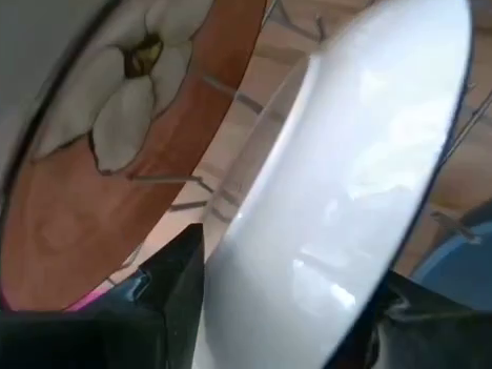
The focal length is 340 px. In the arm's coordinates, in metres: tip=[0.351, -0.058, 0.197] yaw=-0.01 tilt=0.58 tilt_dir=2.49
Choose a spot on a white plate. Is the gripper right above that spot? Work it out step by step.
White plate: pixel (316, 204)
Going straight down, the gripper lands at: (252, 236)
Gap right in the image ≈ 0.026 m
Gap up in the image ≈ 0.013 m
Image right, in the arm's axes = (cos(yaw), sin(yaw)) = (cos(-0.01), sin(-0.01)) = (1.000, -0.010)
Image up, in the arm's axes = (-sin(yaw), cos(yaw)) = (0.010, 1.000)
Move = gap right × image right + gap up × image up = 0.026 × (1.000, -0.010) + 0.013 × (0.010, 1.000) = (0.026, 0.013) m
Target = tip + move = (0.351, -0.058) + (0.026, 0.013) = (0.377, -0.045) m
Distance to move = √(0.026² + 0.013²) = 0.029 m
Lined up (within 0.02 m)? 0.029 ≥ 0.02, so no
